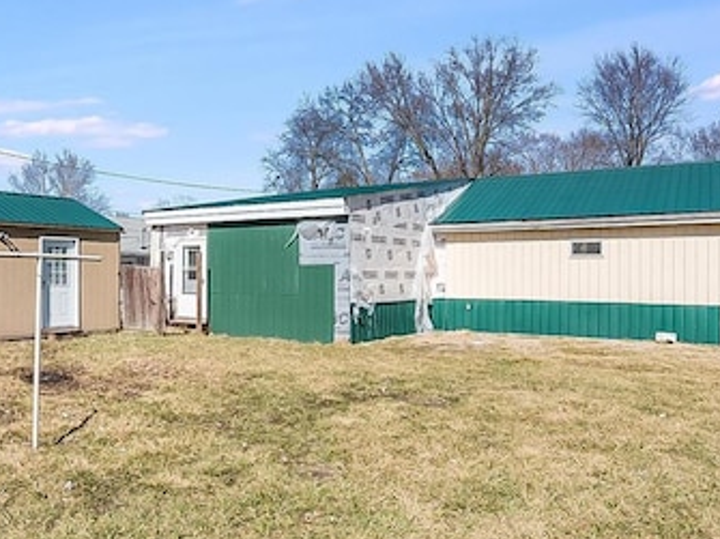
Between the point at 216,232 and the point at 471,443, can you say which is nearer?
the point at 471,443

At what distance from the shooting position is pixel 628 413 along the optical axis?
29.5ft

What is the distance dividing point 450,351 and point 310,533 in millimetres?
10213

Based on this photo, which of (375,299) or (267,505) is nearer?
(267,505)

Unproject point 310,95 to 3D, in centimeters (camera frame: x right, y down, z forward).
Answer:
(-313, -1064, 4351)

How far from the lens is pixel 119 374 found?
1076 cm

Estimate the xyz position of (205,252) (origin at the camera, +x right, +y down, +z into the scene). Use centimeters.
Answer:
(-392, -43, 1754)

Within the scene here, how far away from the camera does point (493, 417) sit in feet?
27.9

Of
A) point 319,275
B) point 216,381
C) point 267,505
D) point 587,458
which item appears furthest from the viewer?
point 319,275

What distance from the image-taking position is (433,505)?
537 centimetres

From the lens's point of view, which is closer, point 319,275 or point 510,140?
point 319,275

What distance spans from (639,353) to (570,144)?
3410cm

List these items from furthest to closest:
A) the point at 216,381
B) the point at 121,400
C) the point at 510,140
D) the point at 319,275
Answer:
the point at 510,140 → the point at 319,275 → the point at 216,381 → the point at 121,400

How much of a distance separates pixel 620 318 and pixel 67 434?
1342 cm

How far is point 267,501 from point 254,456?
4.01 feet

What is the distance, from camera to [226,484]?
18.4 feet

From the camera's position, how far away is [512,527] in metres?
5.05

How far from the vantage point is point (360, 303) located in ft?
51.5

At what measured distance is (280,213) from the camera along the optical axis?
1611 cm

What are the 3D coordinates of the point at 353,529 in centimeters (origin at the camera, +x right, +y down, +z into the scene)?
(-6, 175, 484)

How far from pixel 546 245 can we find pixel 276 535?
1437 centimetres

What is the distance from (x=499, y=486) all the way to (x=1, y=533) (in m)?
3.76

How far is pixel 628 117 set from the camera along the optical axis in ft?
139
